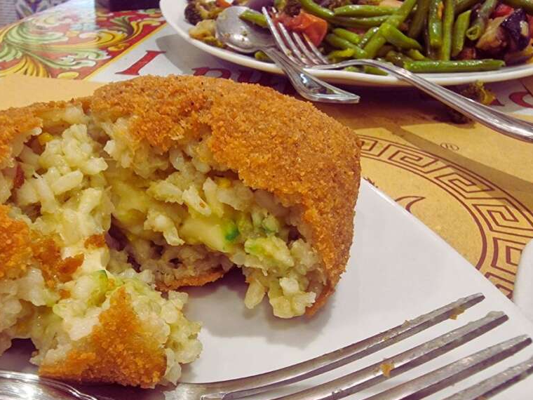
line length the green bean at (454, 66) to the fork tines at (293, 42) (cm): 9.1
